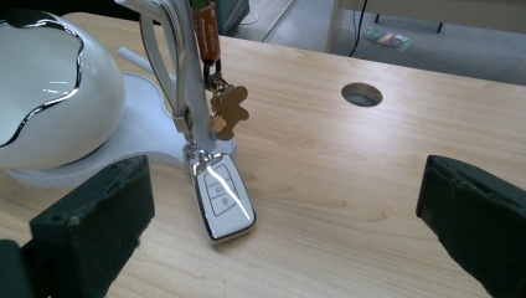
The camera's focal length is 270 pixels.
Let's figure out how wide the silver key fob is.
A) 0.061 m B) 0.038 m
B
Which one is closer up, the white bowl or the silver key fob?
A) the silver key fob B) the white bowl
A
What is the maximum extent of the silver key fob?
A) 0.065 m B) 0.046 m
A
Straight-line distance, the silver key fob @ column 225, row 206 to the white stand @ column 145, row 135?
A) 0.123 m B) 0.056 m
A
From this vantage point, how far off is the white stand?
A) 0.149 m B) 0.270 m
B
